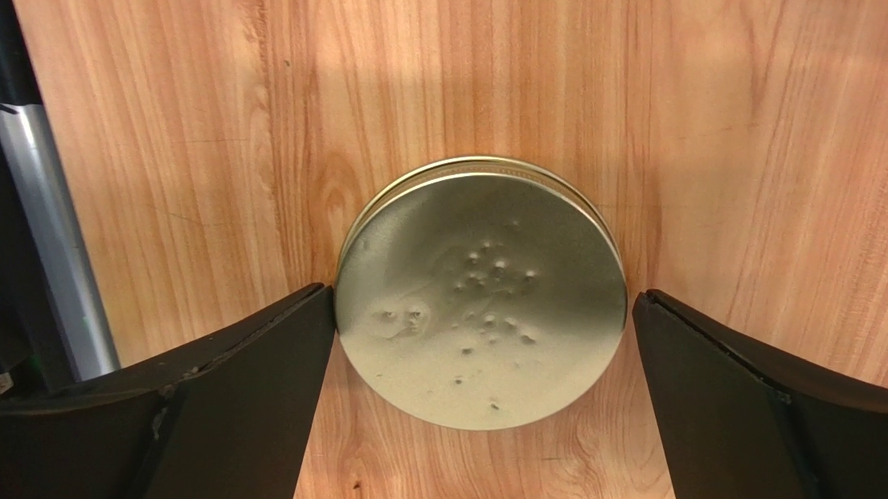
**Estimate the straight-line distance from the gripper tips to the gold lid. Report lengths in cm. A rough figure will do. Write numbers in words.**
one centimetre

